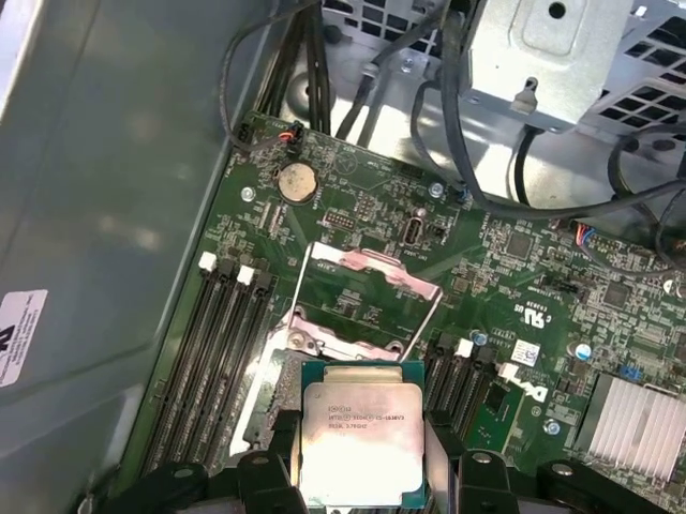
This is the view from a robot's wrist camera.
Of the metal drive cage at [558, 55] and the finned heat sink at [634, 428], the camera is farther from the finned heat sink.
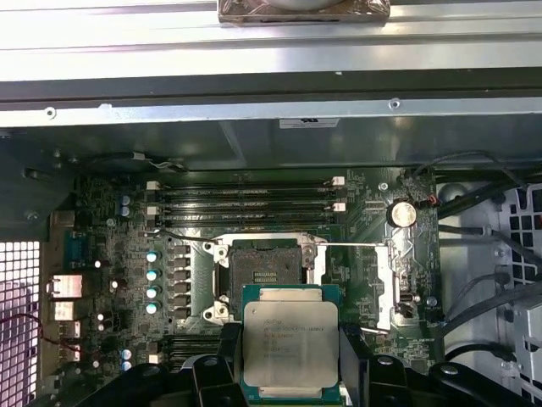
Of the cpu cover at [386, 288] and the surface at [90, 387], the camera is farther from the surface at [90, 387].
